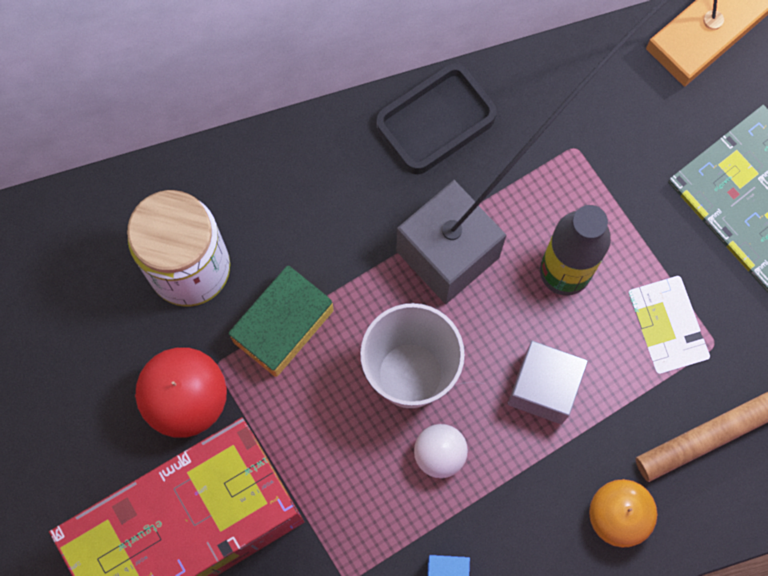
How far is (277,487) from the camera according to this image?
1132mm

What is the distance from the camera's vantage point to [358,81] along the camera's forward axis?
1.670 metres

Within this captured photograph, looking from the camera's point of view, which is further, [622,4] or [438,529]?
[622,4]

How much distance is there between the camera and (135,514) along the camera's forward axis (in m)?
1.126

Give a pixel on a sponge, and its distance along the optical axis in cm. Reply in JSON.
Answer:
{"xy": [282, 321], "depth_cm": 123.2}

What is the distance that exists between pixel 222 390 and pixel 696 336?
0.458m

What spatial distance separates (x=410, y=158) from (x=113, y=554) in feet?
1.548

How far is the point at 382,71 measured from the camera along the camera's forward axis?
1665 mm

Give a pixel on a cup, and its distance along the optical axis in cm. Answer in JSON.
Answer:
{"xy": [412, 354], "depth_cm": 125.8}

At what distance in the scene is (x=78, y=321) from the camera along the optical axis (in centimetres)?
127.1

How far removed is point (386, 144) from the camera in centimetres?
131.7

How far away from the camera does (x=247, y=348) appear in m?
1.226

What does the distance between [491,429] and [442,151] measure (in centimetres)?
27.8

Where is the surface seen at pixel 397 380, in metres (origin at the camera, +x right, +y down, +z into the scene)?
(0.013, 0.088, 1.251)

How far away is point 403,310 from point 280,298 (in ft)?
0.429

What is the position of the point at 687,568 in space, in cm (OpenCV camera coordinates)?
(28.1, 25.9, 121.1)

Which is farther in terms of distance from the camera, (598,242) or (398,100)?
(398,100)

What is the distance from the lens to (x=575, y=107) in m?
1.328
